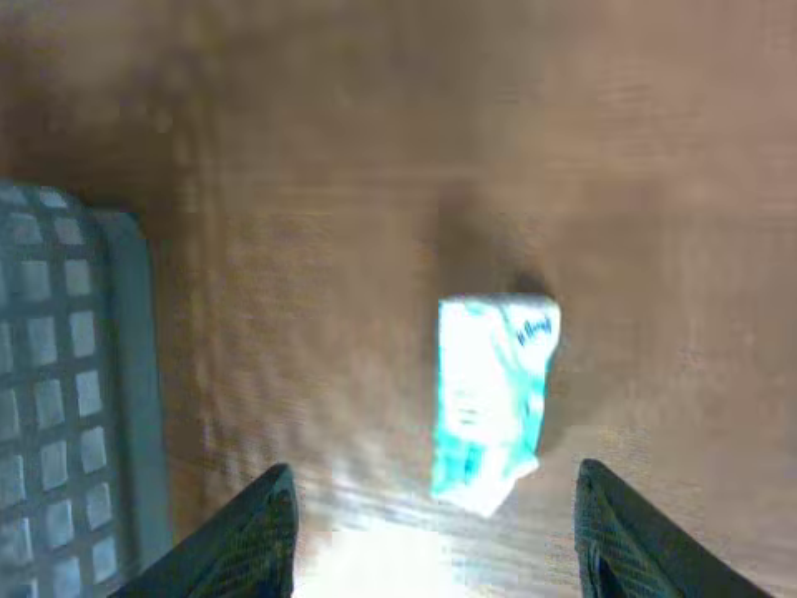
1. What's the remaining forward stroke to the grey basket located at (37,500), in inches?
Roughly 5.9in.
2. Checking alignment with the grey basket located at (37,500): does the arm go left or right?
Left.
